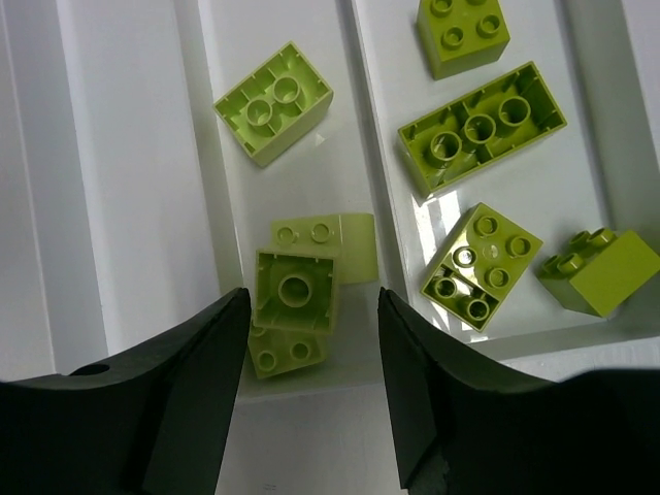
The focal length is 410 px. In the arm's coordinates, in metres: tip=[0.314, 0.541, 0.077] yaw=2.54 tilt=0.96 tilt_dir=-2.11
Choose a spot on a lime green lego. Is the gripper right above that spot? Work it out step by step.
Lime green lego: pixel (275, 105)
Spot straight below the gripper: (315, 297)
Offset right in the picture ≈ -0.023 m
Offset up in the picture ≈ 0.088 m
Picture right, in the arm's axes = (cos(yaw), sin(yaw)) = (cos(2.54), sin(2.54)) = (-0.824, 0.566)
Picture up, in the arm's axes = (-sin(yaw), cos(yaw)) = (-0.566, -0.824)
Move = offset right × picture right + offset up × picture up = -0.023 × (-0.824, 0.566) + 0.088 × (-0.566, -0.824) = (-0.031, -0.086) m
Goal = tip + move = (0.314, 0.541) + (-0.031, -0.086) = (0.283, 0.455) m
Distance to move = √((-0.031)² + (-0.086)²) = 0.091 m
Lined up (within 0.02 m)? 0.091 ≥ 0.02, so no
